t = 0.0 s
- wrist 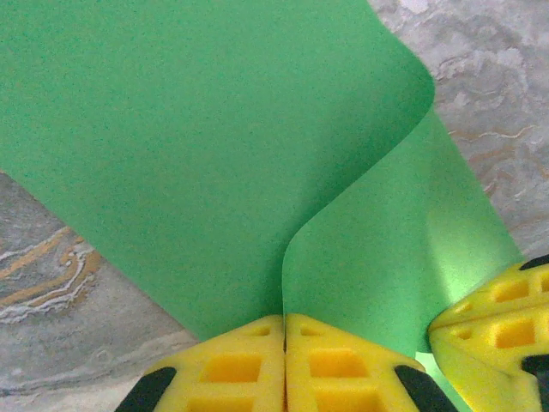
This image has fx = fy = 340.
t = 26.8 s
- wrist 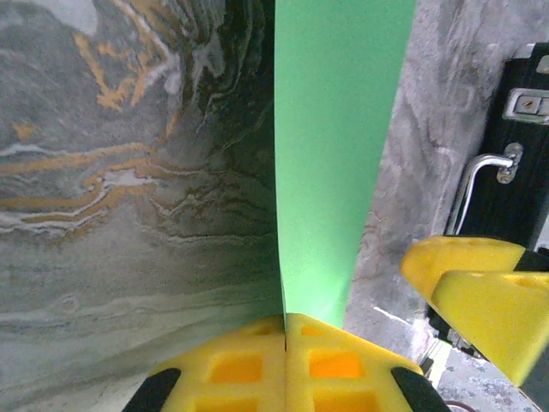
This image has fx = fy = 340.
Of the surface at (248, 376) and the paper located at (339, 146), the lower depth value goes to the surface at (248, 376).
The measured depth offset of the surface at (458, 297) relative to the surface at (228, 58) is 2.0 inches.
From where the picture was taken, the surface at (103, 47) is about 2.3 inches away.
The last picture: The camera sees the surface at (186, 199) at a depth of 3.2 inches.
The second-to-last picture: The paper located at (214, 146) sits 3.2 inches from the camera.
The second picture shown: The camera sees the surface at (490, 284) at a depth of 4.8 inches.
